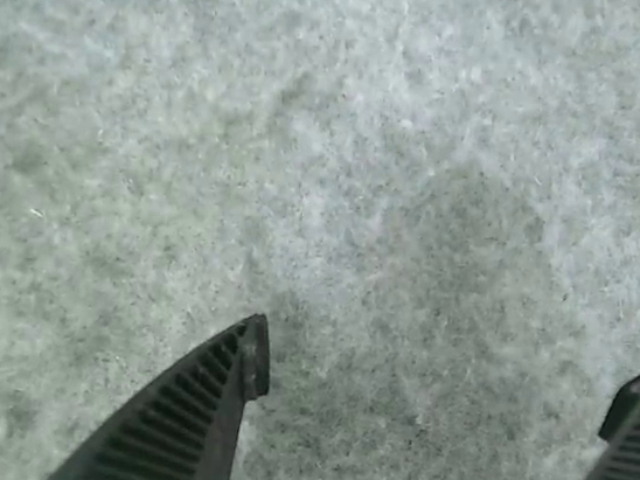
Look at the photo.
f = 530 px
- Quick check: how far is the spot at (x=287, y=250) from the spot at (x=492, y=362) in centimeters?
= 7.3
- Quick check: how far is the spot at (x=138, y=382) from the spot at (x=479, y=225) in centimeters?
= 11.1
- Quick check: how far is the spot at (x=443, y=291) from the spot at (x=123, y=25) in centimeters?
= 12.0
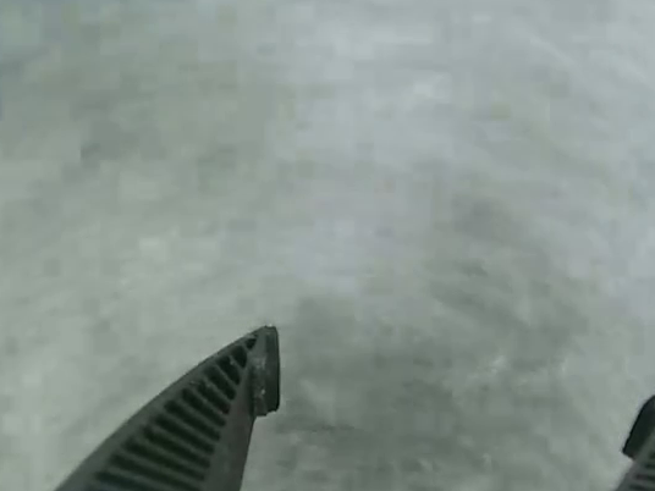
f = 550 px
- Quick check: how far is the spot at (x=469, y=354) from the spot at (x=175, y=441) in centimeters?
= 10.0
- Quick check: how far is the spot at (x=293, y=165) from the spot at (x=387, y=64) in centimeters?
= 4.7
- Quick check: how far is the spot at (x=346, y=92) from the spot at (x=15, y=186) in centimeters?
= 10.1
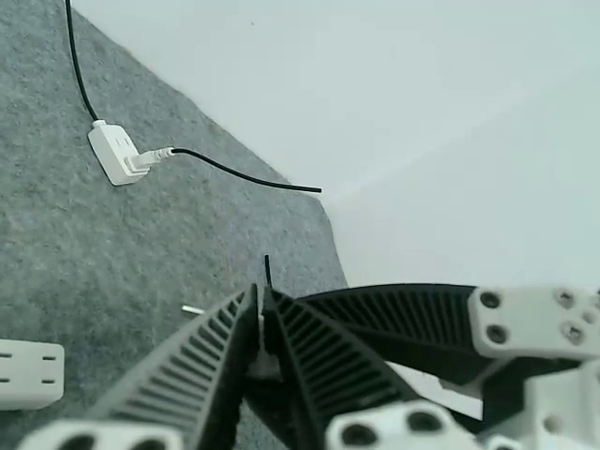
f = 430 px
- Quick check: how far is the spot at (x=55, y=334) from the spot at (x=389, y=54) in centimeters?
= 40.4
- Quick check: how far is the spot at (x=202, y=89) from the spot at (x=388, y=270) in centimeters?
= 35.4
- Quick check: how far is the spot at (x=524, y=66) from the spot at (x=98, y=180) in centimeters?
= 49.0
